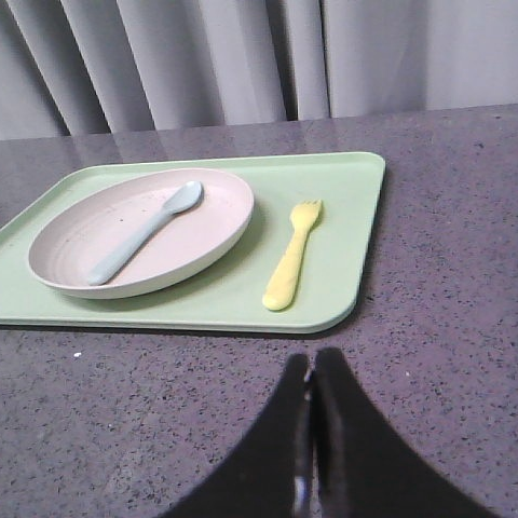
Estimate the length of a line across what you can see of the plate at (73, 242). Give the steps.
Real span ≈ 18.8 cm
Opposite edges: (31, 272), (252, 198)
Span in pixels = √((252 − 31)² + (272 − 198)²) = 233 px
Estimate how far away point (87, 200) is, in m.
0.527
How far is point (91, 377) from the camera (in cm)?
35.8
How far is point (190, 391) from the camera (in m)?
0.335
